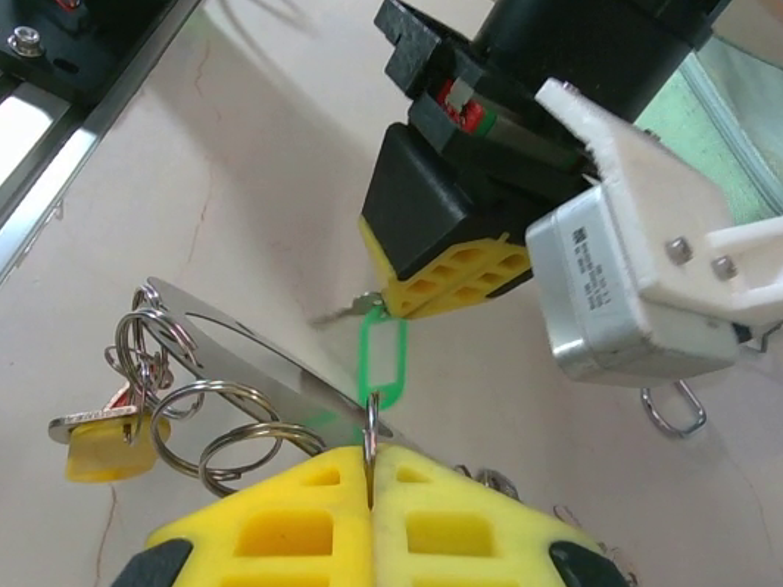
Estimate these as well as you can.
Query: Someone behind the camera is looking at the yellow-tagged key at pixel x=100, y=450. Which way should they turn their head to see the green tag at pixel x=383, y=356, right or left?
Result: right
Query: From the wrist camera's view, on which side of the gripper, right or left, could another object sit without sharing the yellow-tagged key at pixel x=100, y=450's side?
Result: right
